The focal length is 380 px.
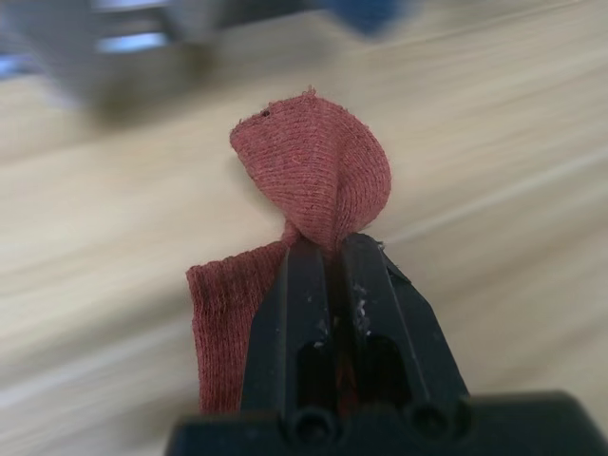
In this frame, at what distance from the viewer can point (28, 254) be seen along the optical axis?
11.1cm

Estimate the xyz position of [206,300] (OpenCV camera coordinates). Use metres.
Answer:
(-0.025, 0.019, 0.094)

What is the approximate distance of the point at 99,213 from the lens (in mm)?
118

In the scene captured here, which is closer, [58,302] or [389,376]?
[389,376]

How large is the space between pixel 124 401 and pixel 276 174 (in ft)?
0.241

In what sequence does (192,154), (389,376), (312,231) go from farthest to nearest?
1. (192,154)
2. (312,231)
3. (389,376)

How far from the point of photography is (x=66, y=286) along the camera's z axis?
108 mm

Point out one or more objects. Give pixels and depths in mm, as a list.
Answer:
- table [493, 189]: 139 mm

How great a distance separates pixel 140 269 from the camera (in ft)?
0.371

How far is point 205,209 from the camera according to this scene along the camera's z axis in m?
0.123

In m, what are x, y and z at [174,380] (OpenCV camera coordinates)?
(-0.037, 0.043, 0.104)

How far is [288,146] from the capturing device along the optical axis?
99mm

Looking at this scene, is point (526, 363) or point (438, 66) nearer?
point (526, 363)

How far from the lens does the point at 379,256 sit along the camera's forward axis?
8.3 cm

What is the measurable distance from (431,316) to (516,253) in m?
0.079

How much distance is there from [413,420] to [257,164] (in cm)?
7.2

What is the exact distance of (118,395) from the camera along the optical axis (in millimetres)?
100

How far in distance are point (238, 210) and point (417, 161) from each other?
6.8 cm
